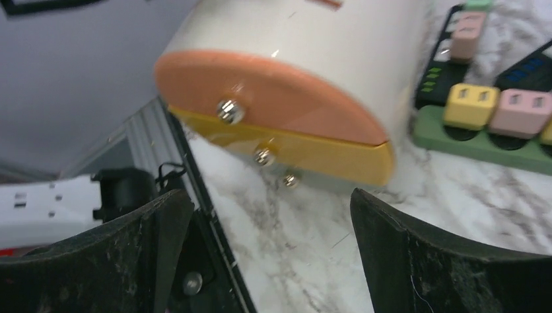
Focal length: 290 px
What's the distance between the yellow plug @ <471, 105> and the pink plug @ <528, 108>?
Approx. 4.5 centimeters.
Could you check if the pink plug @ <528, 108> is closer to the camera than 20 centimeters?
Nope.
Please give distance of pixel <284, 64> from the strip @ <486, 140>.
Approx. 27.0 centimeters.
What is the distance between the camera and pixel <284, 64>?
Approx. 17.3 centimeters.
